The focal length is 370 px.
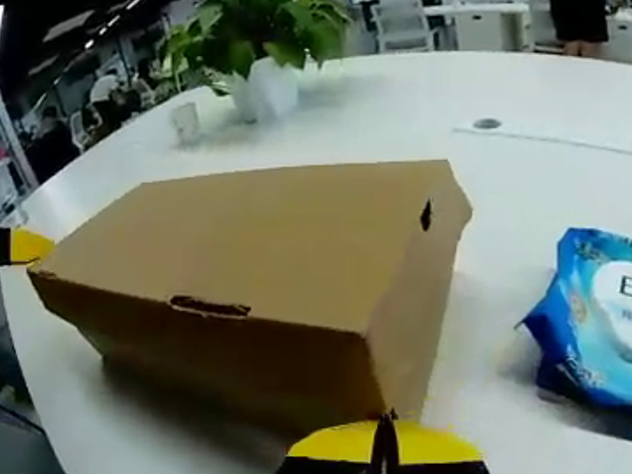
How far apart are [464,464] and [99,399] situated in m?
0.301

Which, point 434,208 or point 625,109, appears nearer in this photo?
point 434,208

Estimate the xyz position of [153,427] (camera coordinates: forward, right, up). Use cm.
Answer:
(22.3, -12.1, -13.2)

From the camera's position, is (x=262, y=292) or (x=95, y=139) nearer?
(x=262, y=292)

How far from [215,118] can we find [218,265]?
0.864 metres

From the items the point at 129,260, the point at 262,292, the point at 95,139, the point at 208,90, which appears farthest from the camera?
the point at 95,139

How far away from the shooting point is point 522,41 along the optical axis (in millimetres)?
2551

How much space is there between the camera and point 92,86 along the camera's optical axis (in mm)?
4908

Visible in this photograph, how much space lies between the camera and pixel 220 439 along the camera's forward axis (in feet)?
0.669

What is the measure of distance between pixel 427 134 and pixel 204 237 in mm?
392

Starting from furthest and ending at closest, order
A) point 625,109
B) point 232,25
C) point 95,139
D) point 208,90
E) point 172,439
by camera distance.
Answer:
point 95,139 → point 208,90 → point 232,25 → point 625,109 → point 172,439

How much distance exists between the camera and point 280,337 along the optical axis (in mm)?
113

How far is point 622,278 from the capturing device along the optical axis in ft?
0.546

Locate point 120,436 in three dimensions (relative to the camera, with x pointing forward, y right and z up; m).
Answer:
(0.222, -0.154, -0.144)

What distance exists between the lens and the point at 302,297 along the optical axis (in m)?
0.117

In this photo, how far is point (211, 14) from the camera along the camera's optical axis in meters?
0.541

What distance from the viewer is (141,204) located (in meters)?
0.263

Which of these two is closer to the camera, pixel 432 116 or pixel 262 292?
pixel 262 292

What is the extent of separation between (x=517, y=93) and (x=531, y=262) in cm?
44.4

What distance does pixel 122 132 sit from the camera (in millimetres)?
1366

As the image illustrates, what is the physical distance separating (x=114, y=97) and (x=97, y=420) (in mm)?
5682

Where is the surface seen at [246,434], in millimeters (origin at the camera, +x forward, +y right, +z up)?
(203, -47, -119)

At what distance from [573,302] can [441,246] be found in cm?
8.4
